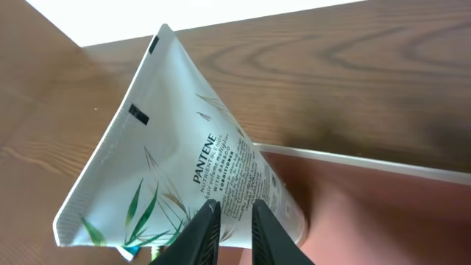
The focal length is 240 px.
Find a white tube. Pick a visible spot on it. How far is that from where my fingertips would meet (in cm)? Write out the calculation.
Where the fingertips would meet: at (232, 219), depth ≈ 9.5 cm
White tube: at (175, 157), depth ≈ 8.8 cm
Forward = object depth - fingertip depth = 8.8 - 9.5 = -0.7 cm
Right of the fingertips ≈ -2.1 cm
Down from the fingertips ≈ -2.5 cm
Distance = √(forward² + right² + down²) = √((-0.7)² + (-2.1)² + (-2.5)²) = 3.3 cm
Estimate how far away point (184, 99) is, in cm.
9.2
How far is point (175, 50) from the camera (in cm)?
9.1
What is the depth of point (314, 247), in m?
0.215
